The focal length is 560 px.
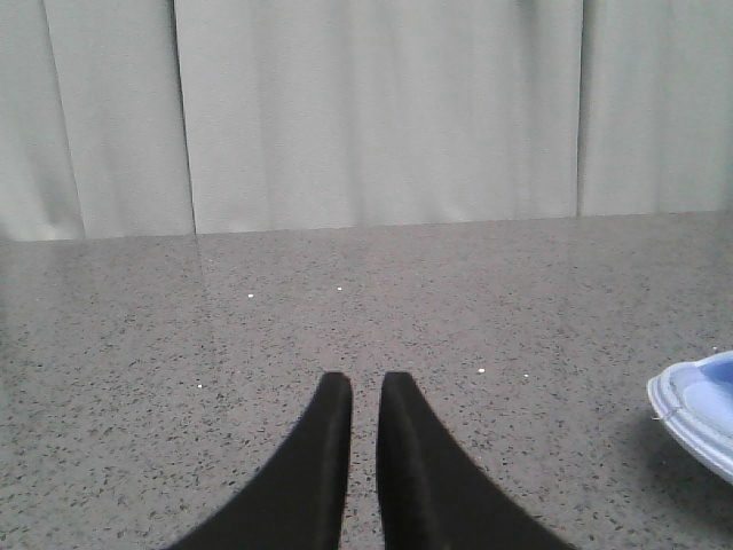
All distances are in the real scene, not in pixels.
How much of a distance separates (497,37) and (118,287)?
451mm

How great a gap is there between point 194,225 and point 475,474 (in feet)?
1.968

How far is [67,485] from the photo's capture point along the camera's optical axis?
257 mm

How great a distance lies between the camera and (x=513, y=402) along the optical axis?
30.6cm

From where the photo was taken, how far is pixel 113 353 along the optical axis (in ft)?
1.233

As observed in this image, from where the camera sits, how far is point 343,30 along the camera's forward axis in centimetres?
59.5

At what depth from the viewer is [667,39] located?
0.621 metres

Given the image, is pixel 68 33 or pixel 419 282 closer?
pixel 419 282

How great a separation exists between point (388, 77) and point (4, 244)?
1.506 feet

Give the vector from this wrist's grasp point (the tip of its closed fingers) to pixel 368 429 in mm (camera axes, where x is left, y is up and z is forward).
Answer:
(-1, -57, 171)

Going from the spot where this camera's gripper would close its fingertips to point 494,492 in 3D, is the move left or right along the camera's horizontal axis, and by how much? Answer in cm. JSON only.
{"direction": "right", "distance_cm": 1.7}

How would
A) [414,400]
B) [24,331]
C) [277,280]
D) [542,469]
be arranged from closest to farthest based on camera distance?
1. [414,400]
2. [542,469]
3. [24,331]
4. [277,280]

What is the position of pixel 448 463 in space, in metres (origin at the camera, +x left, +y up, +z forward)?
(-0.011, -0.030, 0.080)

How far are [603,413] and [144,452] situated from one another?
0.231 metres

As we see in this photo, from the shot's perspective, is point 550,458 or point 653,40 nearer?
point 550,458

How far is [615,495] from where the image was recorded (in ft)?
0.784

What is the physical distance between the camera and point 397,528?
0.084 m

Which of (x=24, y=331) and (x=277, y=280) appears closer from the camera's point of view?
(x=24, y=331)

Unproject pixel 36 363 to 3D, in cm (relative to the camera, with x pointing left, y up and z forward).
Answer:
(21.2, -7.2, 36.6)

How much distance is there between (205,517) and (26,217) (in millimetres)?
522

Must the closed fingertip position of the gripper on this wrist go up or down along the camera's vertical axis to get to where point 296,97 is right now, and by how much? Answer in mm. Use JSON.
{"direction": "up", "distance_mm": 196}

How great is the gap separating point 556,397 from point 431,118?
0.397m

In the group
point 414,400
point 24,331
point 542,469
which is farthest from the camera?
point 24,331

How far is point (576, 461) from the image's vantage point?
10.22 inches

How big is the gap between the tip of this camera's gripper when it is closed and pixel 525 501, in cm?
15.6

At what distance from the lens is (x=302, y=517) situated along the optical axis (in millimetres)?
66

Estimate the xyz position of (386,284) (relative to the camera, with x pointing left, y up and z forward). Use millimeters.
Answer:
(-16, -28, 474)
